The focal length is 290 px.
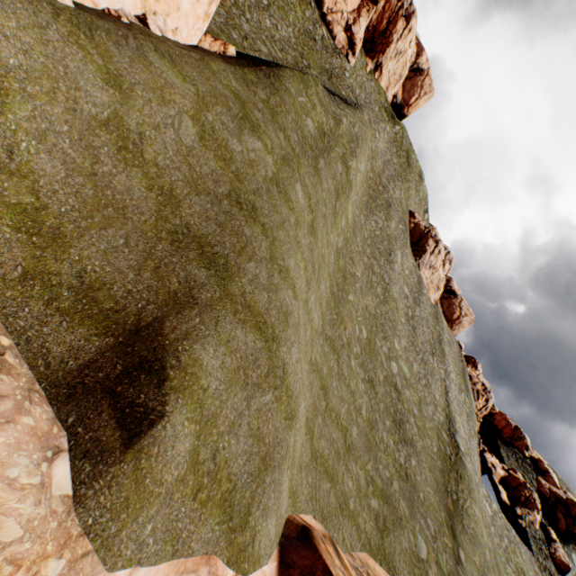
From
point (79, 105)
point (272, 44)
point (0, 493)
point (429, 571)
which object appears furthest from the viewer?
point (272, 44)

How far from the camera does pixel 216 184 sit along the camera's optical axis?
11.2 metres

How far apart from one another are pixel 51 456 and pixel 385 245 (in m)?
36.7

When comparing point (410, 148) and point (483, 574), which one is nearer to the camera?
point (483, 574)

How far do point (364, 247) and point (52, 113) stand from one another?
92.5ft

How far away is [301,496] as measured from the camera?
41.3 feet

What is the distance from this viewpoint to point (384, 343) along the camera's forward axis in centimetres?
2842

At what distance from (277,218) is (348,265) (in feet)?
47.1

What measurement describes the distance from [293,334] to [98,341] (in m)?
6.80

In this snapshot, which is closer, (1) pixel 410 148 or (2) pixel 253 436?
(2) pixel 253 436

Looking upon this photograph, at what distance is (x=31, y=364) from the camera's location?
19.6 ft

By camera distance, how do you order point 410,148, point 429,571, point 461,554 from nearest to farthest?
1. point 429,571
2. point 461,554
3. point 410,148

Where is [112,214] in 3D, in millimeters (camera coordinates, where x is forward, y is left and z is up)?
(8047, 4916, 2049)

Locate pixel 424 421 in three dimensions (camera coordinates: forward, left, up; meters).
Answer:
(28.50, -13.49, -13.23)

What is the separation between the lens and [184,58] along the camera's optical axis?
39.5 ft

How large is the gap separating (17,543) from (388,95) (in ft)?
235

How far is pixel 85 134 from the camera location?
25.8ft

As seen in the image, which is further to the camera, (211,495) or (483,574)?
(483,574)

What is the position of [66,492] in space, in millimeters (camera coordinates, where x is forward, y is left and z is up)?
(5387, 4149, -3830)

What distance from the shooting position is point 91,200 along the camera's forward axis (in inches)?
306

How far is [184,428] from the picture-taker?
23.4 ft

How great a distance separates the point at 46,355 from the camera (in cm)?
618

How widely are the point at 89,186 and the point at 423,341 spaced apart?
3972 cm
